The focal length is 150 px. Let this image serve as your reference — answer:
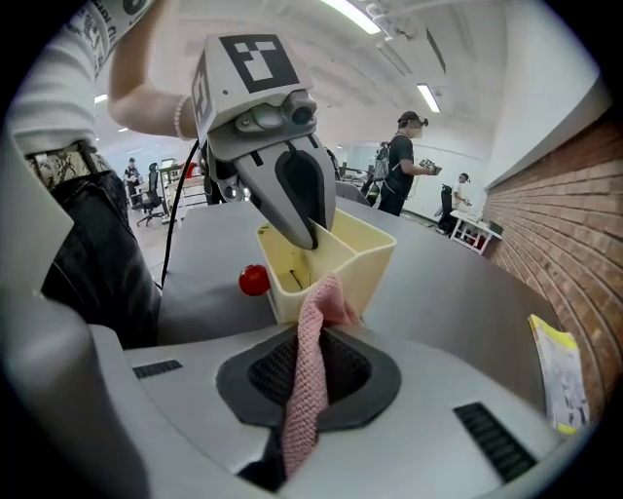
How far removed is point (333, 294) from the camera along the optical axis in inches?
3.73

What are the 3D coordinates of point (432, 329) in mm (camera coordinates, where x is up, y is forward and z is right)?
(-113, 146, 157)

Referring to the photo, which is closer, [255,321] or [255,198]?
[255,198]

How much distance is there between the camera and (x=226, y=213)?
464 millimetres

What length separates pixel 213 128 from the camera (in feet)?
0.252

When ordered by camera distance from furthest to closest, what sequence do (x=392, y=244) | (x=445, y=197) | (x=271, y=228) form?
(x=445, y=197)
(x=271, y=228)
(x=392, y=244)

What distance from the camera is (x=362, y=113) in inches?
155.57

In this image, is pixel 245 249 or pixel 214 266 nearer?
pixel 214 266

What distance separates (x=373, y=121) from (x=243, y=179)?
20.185ft

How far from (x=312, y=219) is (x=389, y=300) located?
16.3cm

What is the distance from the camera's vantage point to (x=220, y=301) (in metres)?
0.164

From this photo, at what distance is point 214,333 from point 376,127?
6203mm

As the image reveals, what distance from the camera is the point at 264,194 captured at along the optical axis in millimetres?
105

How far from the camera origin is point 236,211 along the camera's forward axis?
49.7 centimetres

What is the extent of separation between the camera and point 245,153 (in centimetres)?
9.3

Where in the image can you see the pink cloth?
(303, 400)

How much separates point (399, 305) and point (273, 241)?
20.3 centimetres

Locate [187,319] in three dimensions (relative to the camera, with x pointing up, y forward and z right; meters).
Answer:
(-0.089, 0.130, -0.152)
